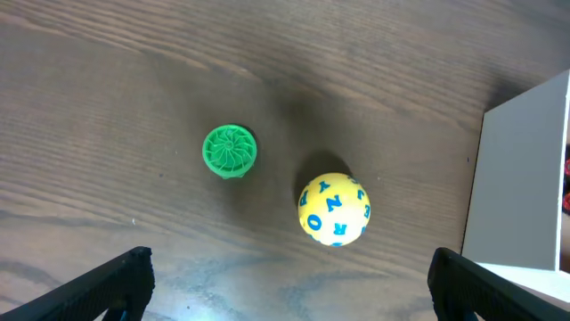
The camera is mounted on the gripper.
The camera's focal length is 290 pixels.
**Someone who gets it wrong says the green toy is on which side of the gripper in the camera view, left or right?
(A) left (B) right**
(B) right

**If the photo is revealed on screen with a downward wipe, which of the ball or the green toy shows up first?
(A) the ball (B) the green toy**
(B) the green toy

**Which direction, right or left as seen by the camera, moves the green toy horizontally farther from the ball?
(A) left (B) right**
(A) left

